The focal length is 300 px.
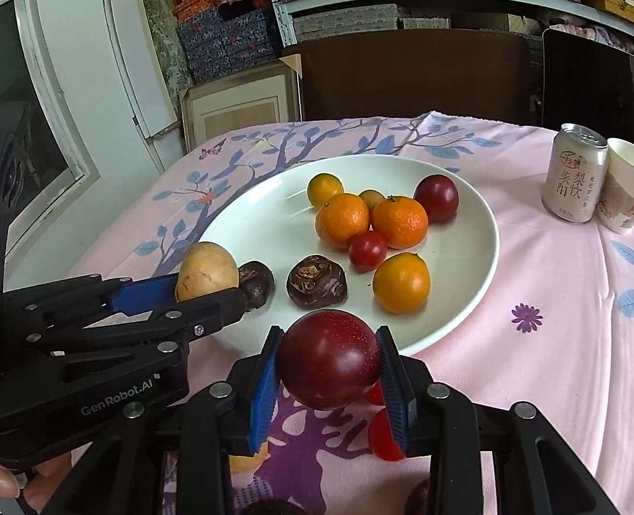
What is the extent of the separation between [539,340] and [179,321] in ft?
0.70

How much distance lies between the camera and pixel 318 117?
106.2 cm

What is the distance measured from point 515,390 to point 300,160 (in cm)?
38.2

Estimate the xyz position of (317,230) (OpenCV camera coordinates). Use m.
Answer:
(0.001, -0.022, 0.244)

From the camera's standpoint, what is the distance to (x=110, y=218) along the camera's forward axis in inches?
42.63

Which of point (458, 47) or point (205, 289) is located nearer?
point (205, 289)

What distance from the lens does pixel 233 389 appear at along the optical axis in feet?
0.25

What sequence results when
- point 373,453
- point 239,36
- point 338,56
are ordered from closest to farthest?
point 373,453 < point 338,56 < point 239,36

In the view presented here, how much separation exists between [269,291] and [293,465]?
12.6 centimetres

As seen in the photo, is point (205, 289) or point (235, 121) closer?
point (205, 289)

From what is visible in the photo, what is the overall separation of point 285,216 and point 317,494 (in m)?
0.26

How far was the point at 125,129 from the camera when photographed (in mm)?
1047

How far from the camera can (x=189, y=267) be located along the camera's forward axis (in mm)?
145

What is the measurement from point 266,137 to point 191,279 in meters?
0.42

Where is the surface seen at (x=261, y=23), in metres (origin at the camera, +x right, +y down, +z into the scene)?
(-0.246, -0.975, 0.947)

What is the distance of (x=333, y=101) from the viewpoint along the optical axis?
100.5cm

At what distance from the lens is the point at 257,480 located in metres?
0.14

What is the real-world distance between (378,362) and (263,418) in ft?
0.14

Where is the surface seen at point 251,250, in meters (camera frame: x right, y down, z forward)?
(-0.063, -0.007, 0.283)

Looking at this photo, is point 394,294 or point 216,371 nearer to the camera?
point 394,294

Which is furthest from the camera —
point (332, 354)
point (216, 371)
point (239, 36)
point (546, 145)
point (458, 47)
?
point (239, 36)

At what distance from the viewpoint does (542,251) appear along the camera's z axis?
0.21m

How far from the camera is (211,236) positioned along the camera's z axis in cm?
27.4
